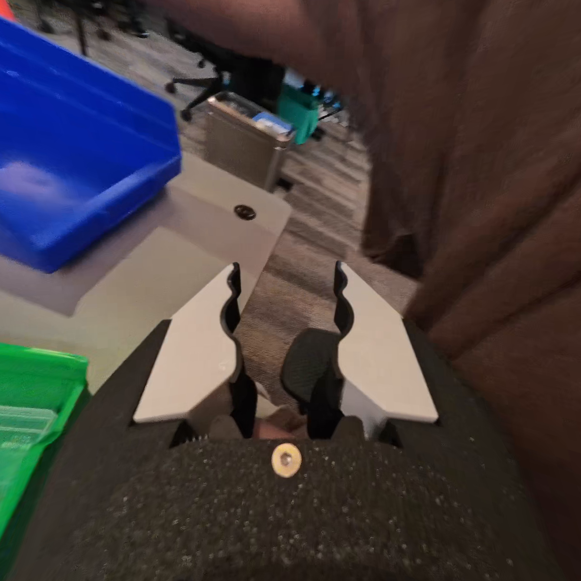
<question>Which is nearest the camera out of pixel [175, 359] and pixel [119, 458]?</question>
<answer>Pixel [119, 458].</answer>
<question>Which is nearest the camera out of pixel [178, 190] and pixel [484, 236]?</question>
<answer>Pixel [484, 236].</answer>
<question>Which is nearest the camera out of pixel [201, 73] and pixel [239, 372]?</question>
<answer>Pixel [239, 372].</answer>
